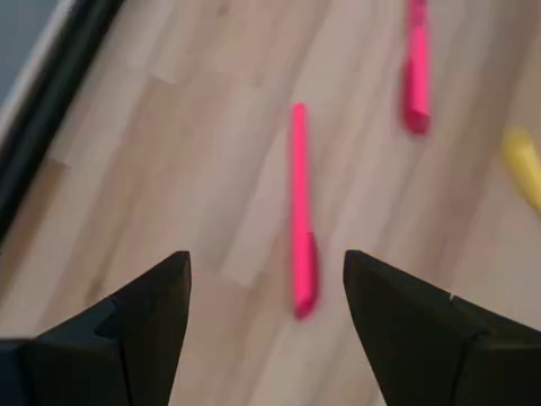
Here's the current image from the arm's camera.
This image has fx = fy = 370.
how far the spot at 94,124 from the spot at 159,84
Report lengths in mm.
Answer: About 50 millimeters.
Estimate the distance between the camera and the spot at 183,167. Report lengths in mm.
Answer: About 232 millimeters.
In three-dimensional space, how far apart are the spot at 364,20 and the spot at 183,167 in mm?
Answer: About 162 millimeters.
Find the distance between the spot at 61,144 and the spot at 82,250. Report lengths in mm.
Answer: About 70 millimeters.
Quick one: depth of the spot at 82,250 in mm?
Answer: About 217 millimeters.
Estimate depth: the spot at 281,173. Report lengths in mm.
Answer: About 239 millimeters.
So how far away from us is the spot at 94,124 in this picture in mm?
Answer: About 228 millimeters.
